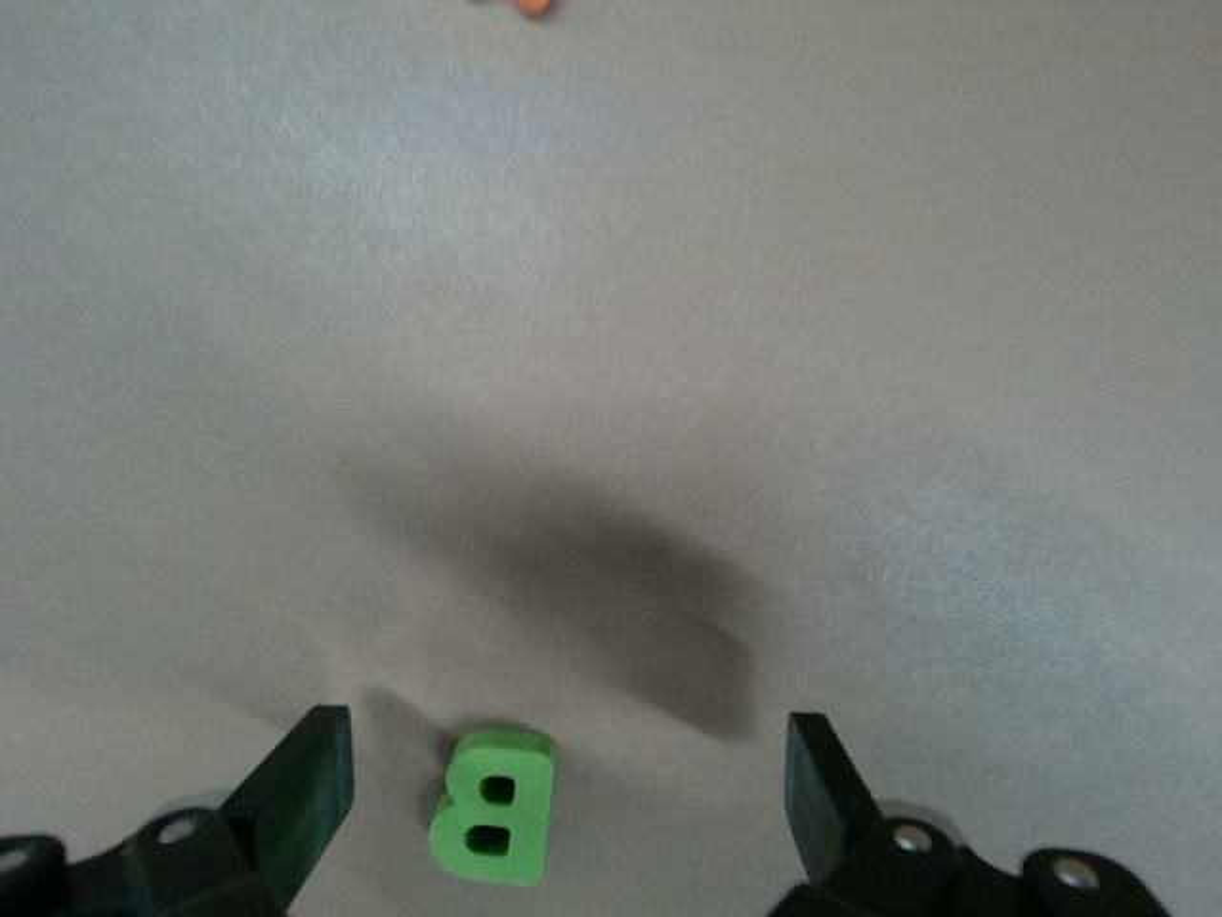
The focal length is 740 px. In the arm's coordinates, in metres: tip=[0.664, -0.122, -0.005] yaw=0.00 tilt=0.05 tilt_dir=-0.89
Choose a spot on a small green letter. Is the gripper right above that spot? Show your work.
Small green letter: pixel (493, 810)
Spot straight below the gripper: (570, 746)
Offset right in the picture ≈ -0.017 m
Offset up in the picture ≈ -0.009 m
Picture right, in the arm's axes = (cos(yaw), sin(yaw)) = (cos(0.00), sin(0.00)) = (1.000, 0.000)
Picture up, in the arm's axes = (-sin(yaw), cos(yaw)) = (0.000, 1.000)
Move = offset right · picture right + offset up · picture up = -0.017 · (1.000, 0.000) + (-0.009) · (0.000, 1.000) = (-0.017, -0.009) m
Goal = tip + move = (0.664, -0.122) + (-0.017, -0.009) = (0.647, -0.131) m
Length of the move = √((-0.017)² + (-0.009)²) = 0.019 m
Lined up (within 0.02 m)? 0.019 < 0.02, so yes
